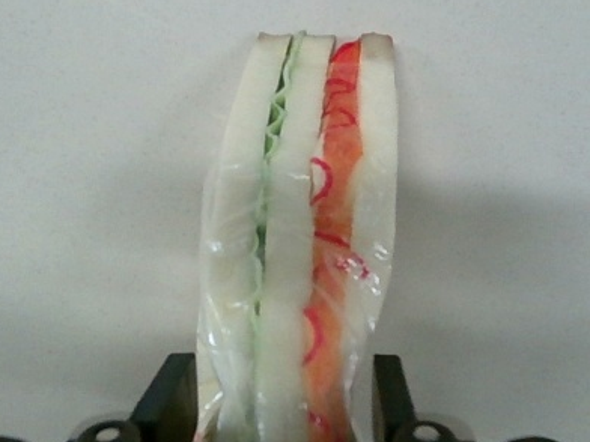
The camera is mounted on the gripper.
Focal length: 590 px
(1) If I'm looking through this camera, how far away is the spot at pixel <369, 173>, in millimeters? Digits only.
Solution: 153
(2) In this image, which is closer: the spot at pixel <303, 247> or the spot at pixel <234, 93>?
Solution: spot at pixel <303, 247>
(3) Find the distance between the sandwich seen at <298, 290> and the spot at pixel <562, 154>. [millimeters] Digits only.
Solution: 116
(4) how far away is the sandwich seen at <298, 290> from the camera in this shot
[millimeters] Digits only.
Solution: 148
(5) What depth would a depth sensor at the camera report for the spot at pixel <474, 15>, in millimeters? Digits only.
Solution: 191
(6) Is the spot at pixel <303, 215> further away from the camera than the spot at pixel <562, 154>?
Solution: No
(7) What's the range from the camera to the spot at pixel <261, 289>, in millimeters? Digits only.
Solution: 148
